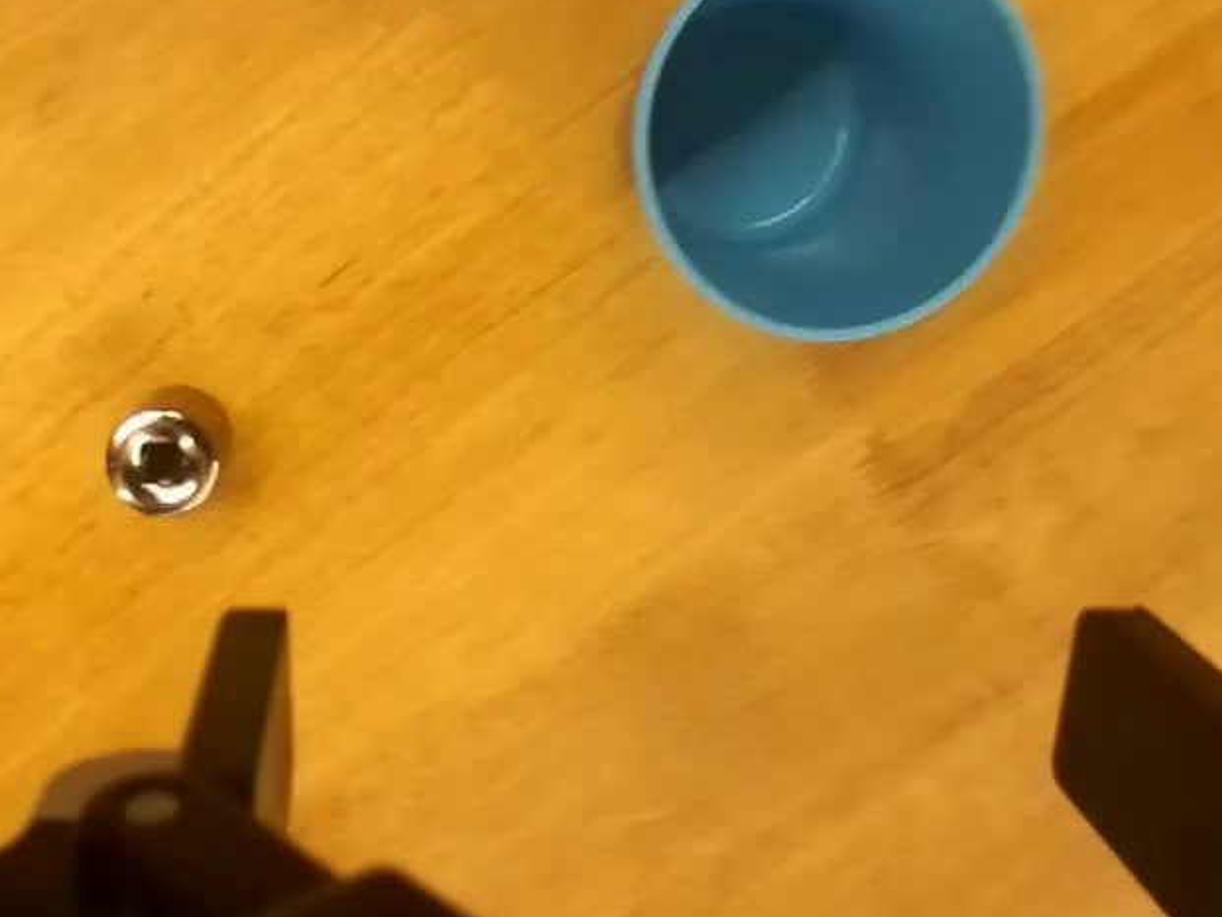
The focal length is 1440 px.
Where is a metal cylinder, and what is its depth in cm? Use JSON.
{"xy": [164, 463], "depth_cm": 35.5}
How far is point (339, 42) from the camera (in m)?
0.34
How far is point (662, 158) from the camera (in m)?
0.35
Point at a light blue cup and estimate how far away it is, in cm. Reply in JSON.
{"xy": [839, 130], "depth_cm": 34.7}
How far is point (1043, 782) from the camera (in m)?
0.39
